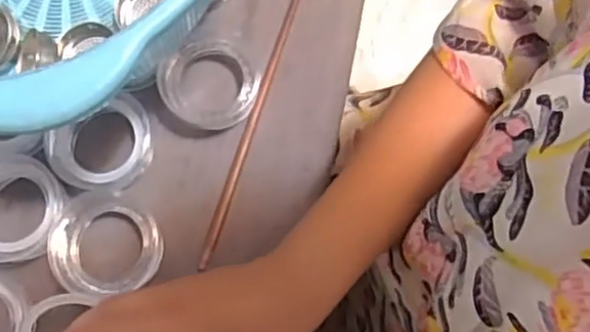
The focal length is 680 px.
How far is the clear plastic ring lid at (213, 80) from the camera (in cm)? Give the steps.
Edge pixels: (155, 81), (259, 81)
Real span: about 7.1 cm
Span in pixels = 259 - 155 = 104 px
Distance = focal length * real span / span in pixels = 680 * 7.1 / 104 = 46.4 cm
